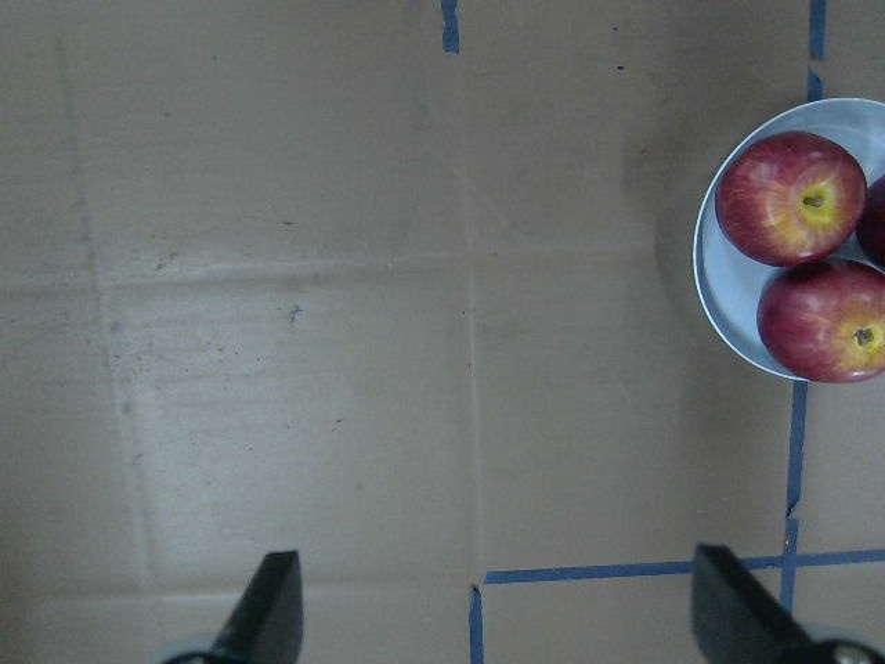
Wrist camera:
(1) which way from the apple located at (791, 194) is the gripper in the image, left or right?
Solution: left
(2) Would the gripper fingertips be able to reach the plate located at (729, 280) by moving at most 26 inches in a straight line?
Solution: yes
(3) i'm wondering: would 6.6 inches forward leave the fingertips short of the apple?
Solution: yes
